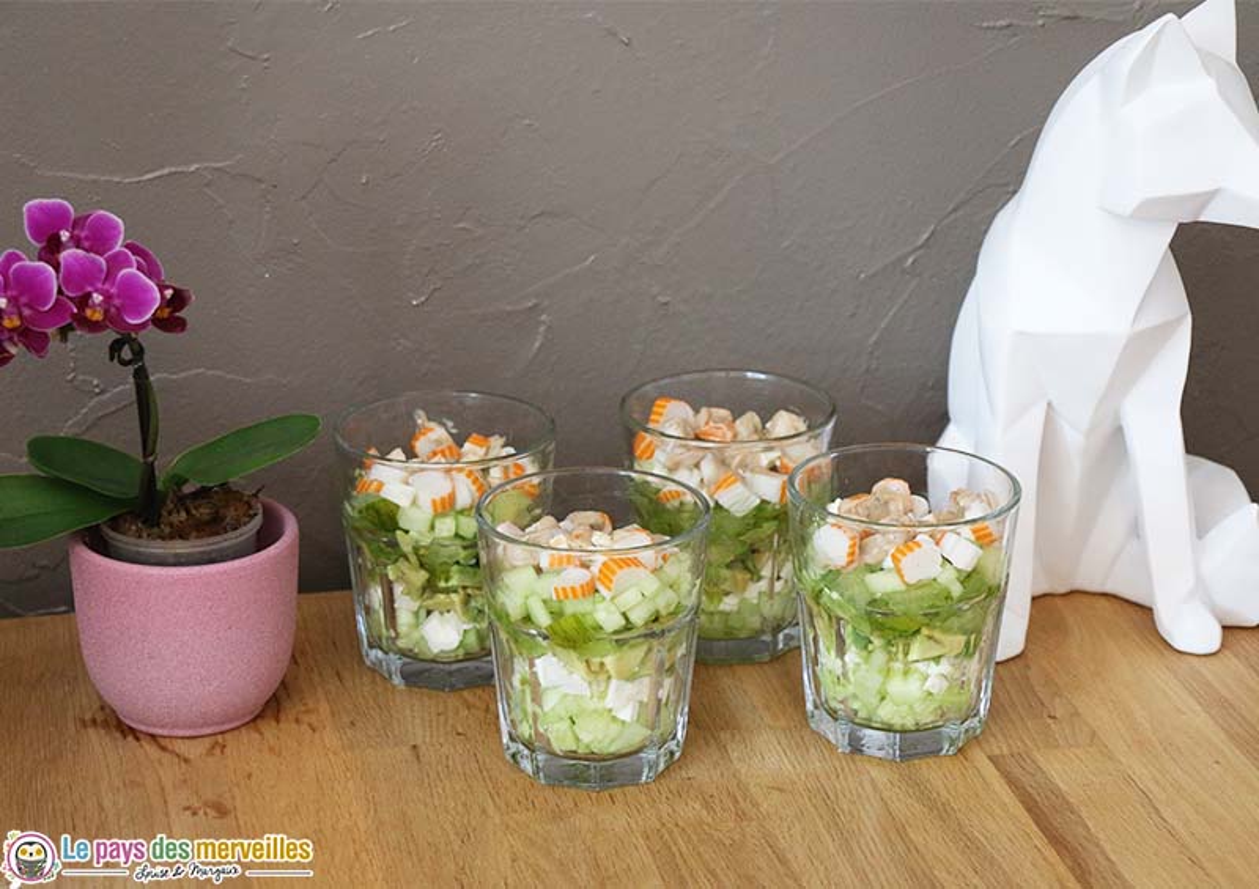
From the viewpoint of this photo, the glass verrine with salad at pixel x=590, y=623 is 895 millimetres away.
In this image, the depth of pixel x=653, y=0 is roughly 1040 millimetres.
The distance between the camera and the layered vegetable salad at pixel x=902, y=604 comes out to 921 millimetres.
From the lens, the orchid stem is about 941 millimetres away.
